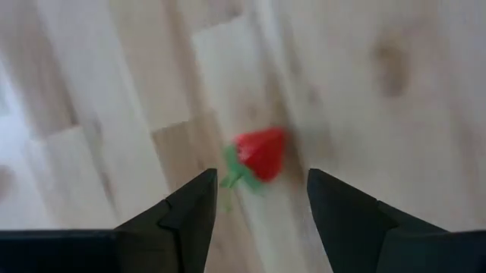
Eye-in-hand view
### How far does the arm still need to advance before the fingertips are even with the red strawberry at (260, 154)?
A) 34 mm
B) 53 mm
A)

